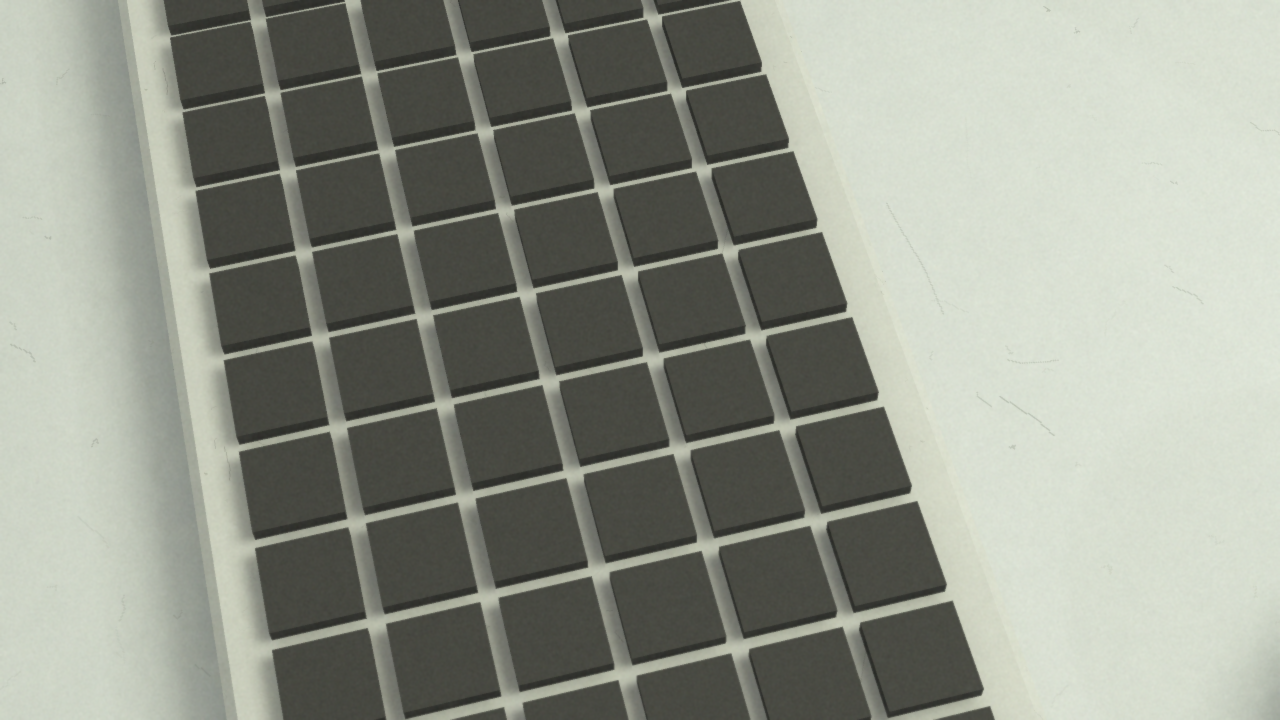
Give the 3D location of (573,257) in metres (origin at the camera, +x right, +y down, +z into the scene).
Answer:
(-0.012, -0.019, 0.372)

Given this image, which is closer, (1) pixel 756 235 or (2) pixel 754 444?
(2) pixel 754 444

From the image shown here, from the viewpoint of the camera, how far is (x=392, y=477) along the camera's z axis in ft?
1.147

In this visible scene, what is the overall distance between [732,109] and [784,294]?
4.3 cm

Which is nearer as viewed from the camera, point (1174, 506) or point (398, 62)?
point (1174, 506)

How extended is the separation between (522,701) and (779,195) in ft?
0.355

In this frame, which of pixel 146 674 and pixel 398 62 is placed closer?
pixel 146 674

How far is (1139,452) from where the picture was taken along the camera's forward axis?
0.369m

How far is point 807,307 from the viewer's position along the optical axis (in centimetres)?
36.6

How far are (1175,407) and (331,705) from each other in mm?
162

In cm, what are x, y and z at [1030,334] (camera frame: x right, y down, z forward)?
(7.3, -0.5, 38.2)

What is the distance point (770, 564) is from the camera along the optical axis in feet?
1.117

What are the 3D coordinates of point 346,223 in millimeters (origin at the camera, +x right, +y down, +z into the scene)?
(-54, -25, 376)

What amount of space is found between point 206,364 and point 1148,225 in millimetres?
181

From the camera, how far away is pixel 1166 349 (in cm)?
38.0

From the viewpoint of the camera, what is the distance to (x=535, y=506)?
0.346 m

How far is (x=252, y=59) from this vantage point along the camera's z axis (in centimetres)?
39.6

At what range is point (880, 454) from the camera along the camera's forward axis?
1.150 feet

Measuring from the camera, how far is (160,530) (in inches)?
14.32

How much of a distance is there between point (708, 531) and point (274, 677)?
76 millimetres

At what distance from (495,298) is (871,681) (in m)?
0.099
